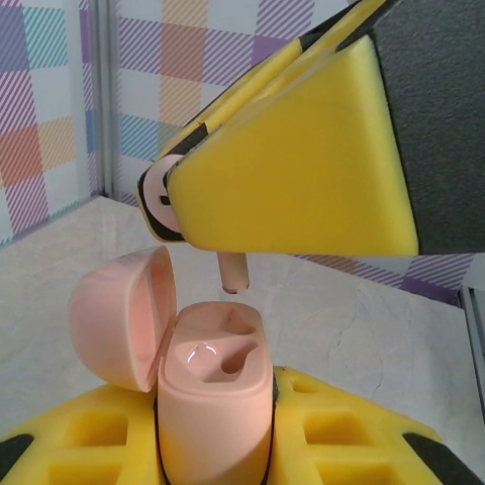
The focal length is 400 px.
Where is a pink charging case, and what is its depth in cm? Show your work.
Pixel: (206, 354)
Edges: (114, 259), (265, 467)
Apparent span = √((265 - 114)² + (467 - 259)²) = 257 px
True span ≈ 4.6 cm
Distance from the camera = focal length × true span / apparent span = 400 × 4.6 / 257 = 7.2 cm
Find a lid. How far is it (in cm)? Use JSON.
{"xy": [123, 302], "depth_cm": 6.4}
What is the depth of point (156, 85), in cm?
76.4
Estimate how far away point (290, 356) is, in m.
0.50
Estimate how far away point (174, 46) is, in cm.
71.7
